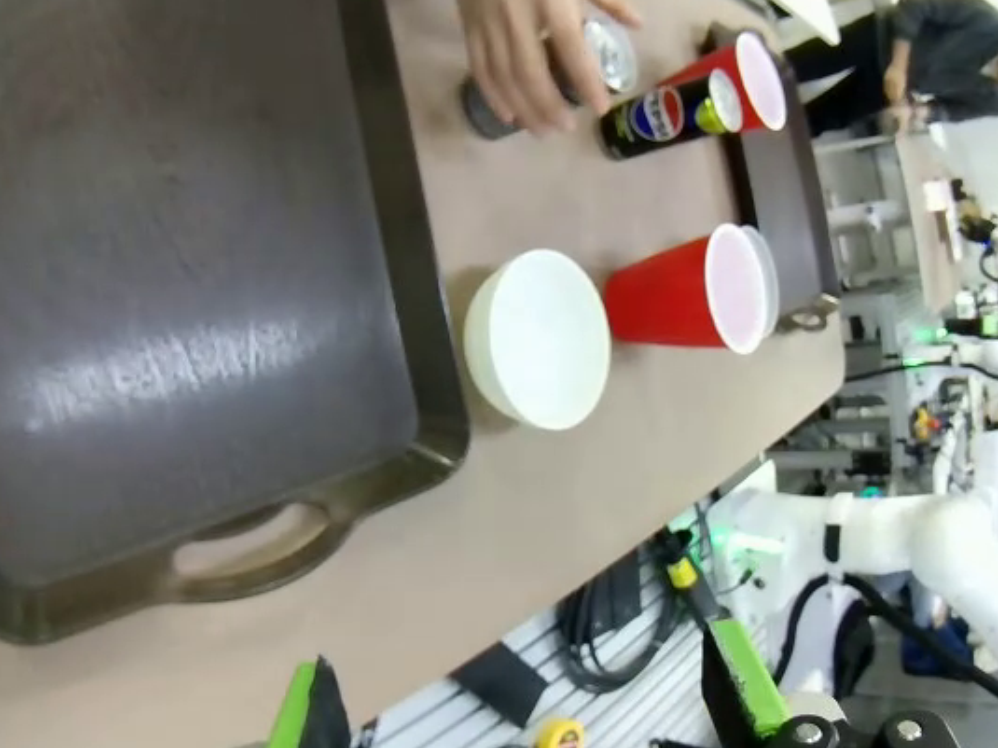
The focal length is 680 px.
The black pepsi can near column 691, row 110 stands 0.12 meters high.
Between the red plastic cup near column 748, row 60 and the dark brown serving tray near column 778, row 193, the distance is 0.34 meters.
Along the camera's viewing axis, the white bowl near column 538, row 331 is 0.42 meters out.
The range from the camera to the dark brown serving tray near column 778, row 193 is 0.85 meters.
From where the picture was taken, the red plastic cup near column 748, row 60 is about 0.55 meters away.
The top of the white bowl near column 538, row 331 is 0.05 meters above the work surface.
